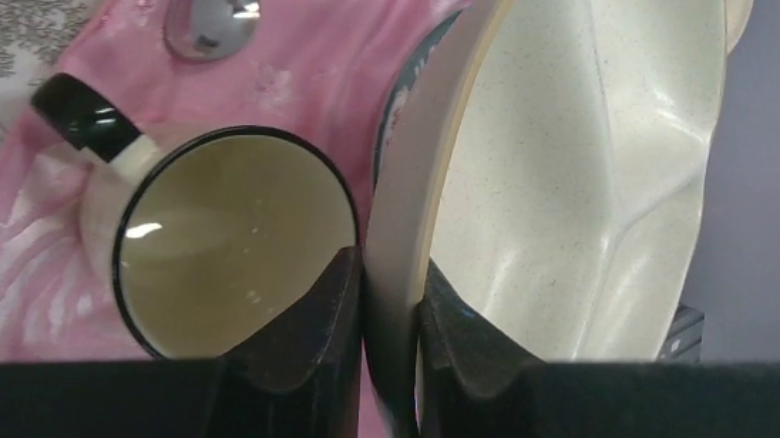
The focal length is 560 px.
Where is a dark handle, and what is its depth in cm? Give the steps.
Pixel: (69, 104)
Endpoints: (44, 83), (122, 151)
Size in pixels = sqrt((122 - 44)^2 + (151 - 83)^2) = 103 px
True size ≈ 2.9 cm
Depth = focal length * true size / size in pixels = 560 * 2.9 / 103 = 15.8 cm
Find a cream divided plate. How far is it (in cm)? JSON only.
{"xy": [545, 154], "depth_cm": 17.2}
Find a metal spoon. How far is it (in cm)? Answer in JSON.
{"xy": [214, 9], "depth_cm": 23.5}
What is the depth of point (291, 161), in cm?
19.7
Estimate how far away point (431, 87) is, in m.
0.11
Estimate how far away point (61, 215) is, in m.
0.22
